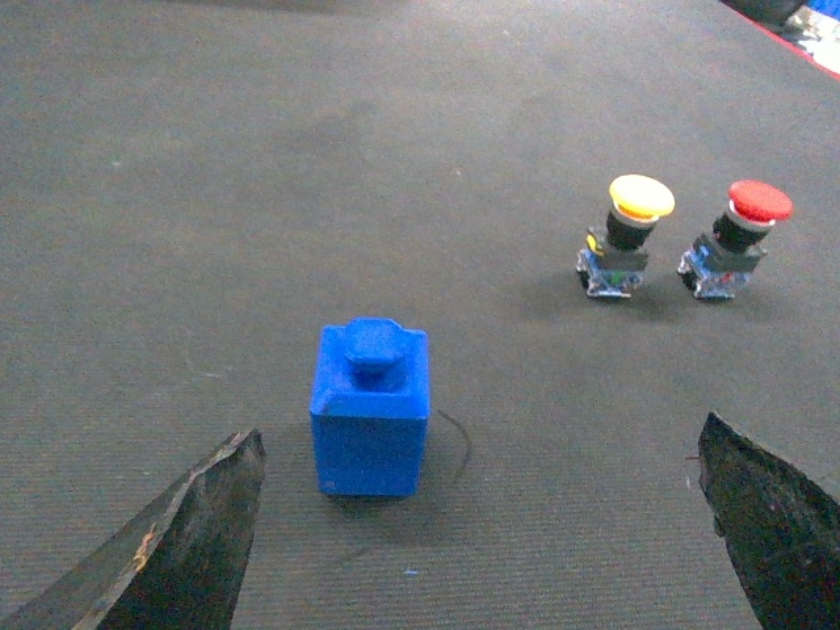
How should I move, left or right, to get my gripper in line with the blue bin seen at <372, 406>?

left

At what distance from the camera does the blue bin seen at <372, 406> appear (mm)? Roughly is fine.

200 millimetres

Would the gripper have to move left or right to meet the yellow button seen at <643, 197>?

right

How far is the yellow button seen at <643, 197> in front of your fingers, counting only the direction they point (mm)? Roughly is fine.

237 millimetres

